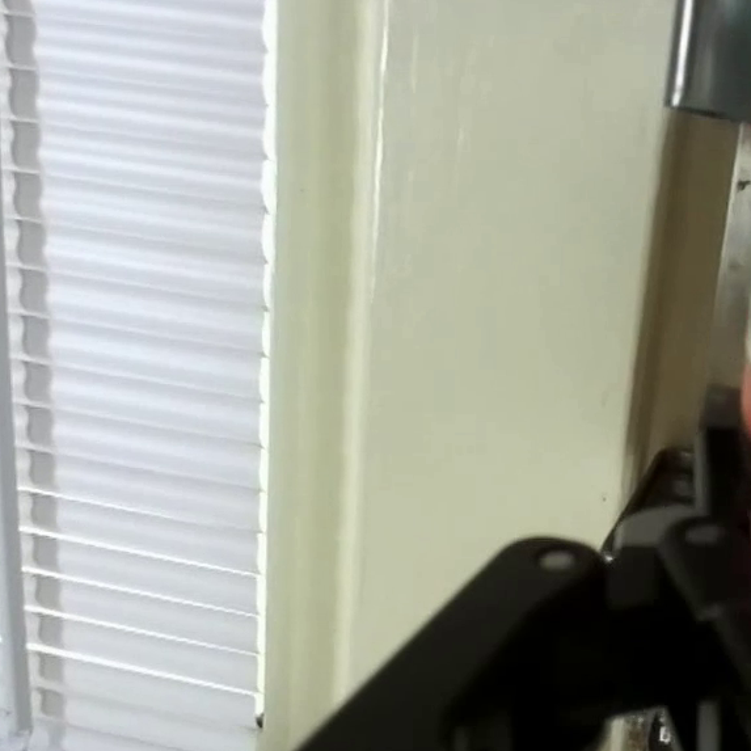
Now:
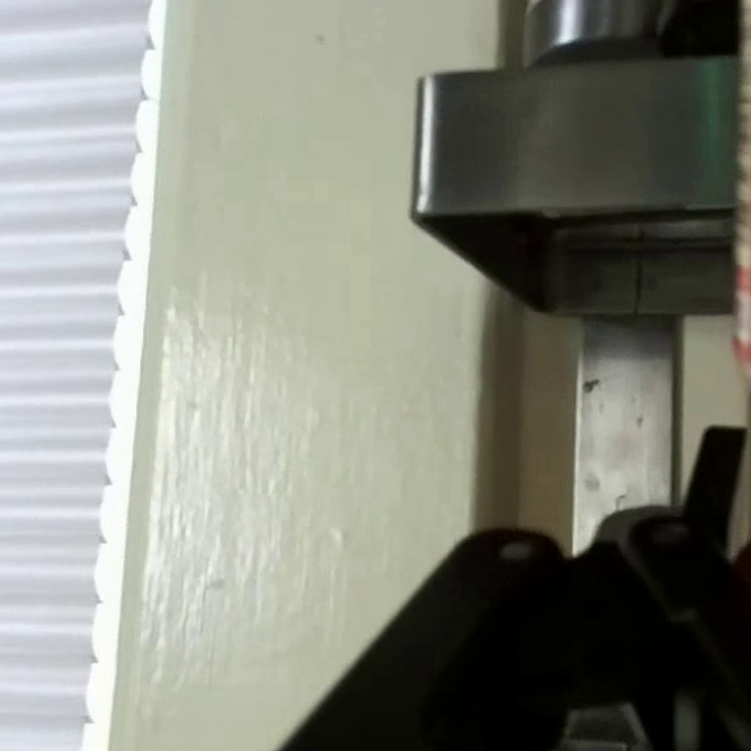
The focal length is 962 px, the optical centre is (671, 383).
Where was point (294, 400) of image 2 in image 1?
[495, 170]
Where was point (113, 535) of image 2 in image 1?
[275, 208]
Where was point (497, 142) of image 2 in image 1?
[750, 59]
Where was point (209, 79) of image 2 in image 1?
out of view
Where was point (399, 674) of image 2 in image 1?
on the gripper
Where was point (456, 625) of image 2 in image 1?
on the gripper
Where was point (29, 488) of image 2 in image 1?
[194, 154]
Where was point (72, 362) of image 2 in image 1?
[223, 39]
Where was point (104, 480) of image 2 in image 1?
[262, 157]
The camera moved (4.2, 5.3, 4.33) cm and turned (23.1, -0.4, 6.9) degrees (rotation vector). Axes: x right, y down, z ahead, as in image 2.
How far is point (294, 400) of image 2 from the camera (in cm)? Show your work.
Match in image 1: (495, 170)
Lens distortion: small
Without the rotation = (495, 170) rotated by (-23.1, 0.4, -6.9) degrees = (502, 585)
Disparity in x = 502 - 294 = 208 px
Pixels from centre = 502 - 671 = -169 px
Depth = (focal length × move right - pixels from centre × move ahead) / disparity = (962 × 4.2 - (-169) × 4.33) / 208 = (4040.4 - (-731.77)) / 208 = 4772.17 / 208 = 22.9 cm
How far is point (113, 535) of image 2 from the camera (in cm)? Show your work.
Match in image 1: (275, 208)
Lens distortion: small
Without the rotation = (275, 208) rotated by (-23.1, 0.4, -6.9) degrees = (281, 650)
Disparity in x = 281 - 113 = 168 px
Pixels from centre = 281 - 671 = -390 px
Depth = (focal length × move right - pixels from centre × move ahead) / disparity = (962 × 4.2 - (-390) × 4.33) / 168 = (4040.4 - (-1688.7)) / 168 = 5729.1 / 168 = 34.1 cm
